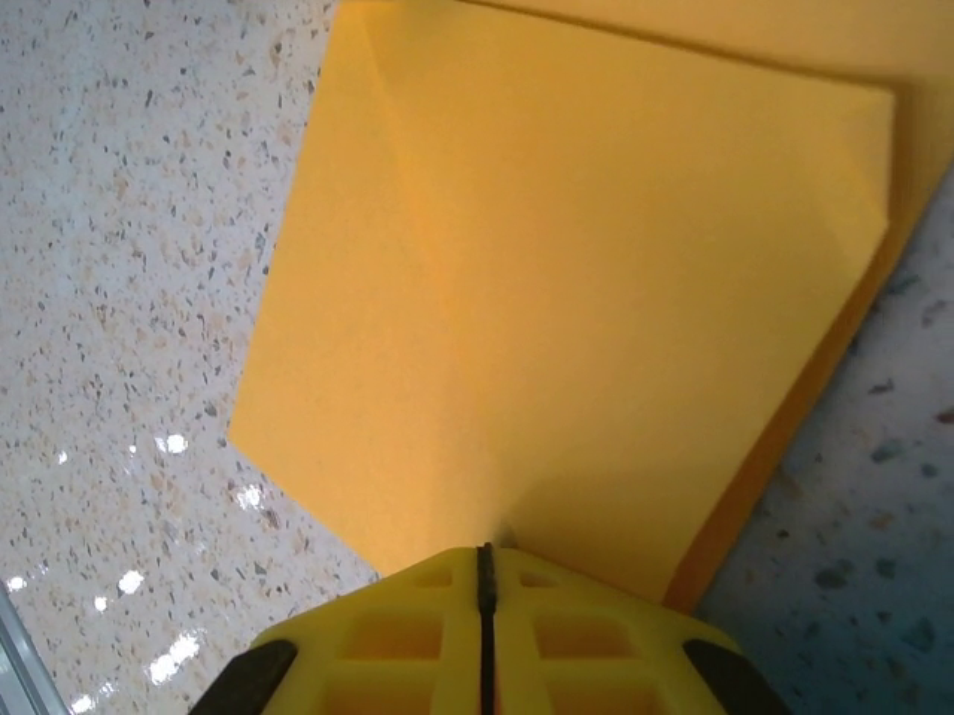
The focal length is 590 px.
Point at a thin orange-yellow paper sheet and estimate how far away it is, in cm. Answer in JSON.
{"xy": [571, 253], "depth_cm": 8.1}
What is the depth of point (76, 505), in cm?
17.6
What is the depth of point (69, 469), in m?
0.177
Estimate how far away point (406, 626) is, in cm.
7.0
